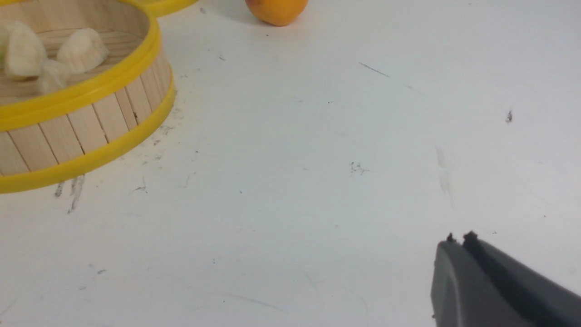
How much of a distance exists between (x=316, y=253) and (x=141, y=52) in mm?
208

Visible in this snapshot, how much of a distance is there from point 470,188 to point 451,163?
0.088 feet

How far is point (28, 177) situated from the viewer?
0.302 metres

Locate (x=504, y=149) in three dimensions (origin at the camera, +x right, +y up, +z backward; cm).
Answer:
(16.5, 1.7, -33.3)

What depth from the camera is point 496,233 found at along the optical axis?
27.3 cm

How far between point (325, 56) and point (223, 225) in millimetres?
246

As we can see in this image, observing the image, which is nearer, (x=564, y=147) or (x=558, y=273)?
(x=558, y=273)

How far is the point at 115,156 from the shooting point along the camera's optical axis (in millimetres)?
331

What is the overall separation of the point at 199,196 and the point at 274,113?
0.373ft

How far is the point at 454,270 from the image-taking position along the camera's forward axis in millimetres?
93

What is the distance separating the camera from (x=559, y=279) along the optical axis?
0.812 ft

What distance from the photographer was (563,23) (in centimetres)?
49.8

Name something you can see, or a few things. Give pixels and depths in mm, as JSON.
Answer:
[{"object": "steamer", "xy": [91, 122], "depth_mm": 302}]

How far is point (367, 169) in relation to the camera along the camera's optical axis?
12.55 inches

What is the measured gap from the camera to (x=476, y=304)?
82mm

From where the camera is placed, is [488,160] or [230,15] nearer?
[488,160]

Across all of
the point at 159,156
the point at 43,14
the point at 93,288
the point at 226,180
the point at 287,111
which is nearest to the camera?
the point at 93,288

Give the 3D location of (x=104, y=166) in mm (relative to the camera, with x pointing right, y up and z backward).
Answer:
(-152, 3, -324)
